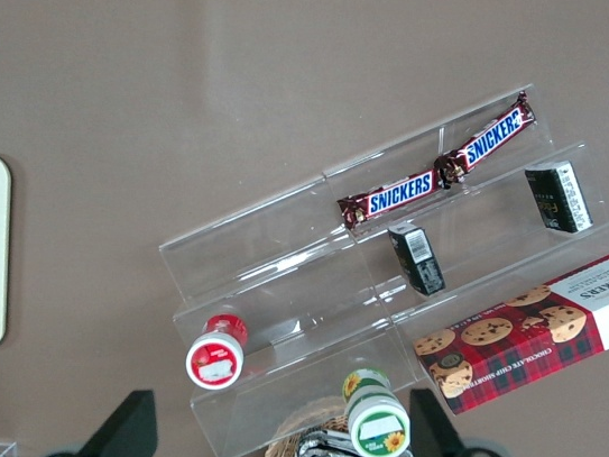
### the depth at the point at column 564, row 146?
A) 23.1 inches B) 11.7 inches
A)

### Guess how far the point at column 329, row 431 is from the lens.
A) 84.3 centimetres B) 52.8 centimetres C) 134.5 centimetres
B)

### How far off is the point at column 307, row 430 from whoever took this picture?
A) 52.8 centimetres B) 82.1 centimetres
A)

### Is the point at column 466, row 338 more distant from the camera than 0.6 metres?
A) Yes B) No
B)

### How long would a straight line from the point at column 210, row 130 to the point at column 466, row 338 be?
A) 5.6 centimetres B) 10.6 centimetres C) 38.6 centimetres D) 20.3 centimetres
C)

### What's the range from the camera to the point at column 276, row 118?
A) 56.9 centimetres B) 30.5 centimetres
A)

